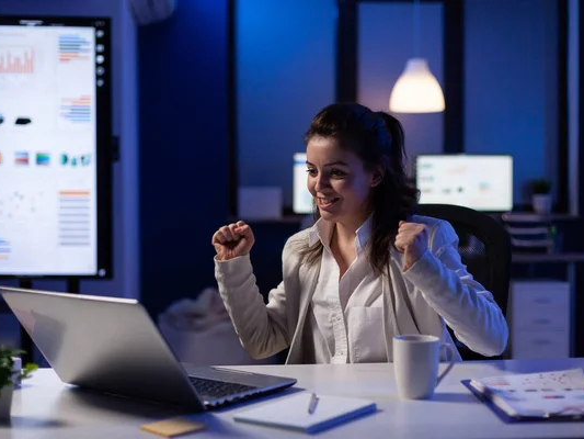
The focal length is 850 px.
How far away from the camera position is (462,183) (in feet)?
17.7

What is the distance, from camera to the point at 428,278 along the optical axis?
1669 millimetres

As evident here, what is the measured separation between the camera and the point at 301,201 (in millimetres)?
5410

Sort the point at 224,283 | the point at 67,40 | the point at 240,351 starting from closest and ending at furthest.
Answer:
the point at 224,283
the point at 67,40
the point at 240,351

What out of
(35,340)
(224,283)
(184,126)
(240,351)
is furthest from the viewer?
(184,126)

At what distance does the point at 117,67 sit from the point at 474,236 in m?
2.21

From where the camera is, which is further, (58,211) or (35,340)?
(58,211)

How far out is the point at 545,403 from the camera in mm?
1348

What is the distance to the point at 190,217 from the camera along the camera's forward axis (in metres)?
5.48

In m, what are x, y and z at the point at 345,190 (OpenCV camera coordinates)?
(0.12, -0.07, 1.97)

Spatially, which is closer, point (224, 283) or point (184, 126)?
point (224, 283)

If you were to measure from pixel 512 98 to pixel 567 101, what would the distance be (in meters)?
0.38

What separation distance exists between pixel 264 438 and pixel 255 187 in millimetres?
4473

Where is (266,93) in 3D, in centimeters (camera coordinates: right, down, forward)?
(-17, -83, 565)

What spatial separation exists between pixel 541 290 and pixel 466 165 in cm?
93

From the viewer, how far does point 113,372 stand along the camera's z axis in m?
1.43

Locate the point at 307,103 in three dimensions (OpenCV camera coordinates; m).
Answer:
(0.10, -0.77, 5.66)

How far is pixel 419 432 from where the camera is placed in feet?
4.00

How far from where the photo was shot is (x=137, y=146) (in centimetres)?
534

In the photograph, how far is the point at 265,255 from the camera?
5544 mm

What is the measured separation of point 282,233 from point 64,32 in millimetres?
3005

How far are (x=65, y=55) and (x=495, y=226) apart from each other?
57.8 inches

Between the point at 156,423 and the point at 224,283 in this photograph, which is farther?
the point at 224,283
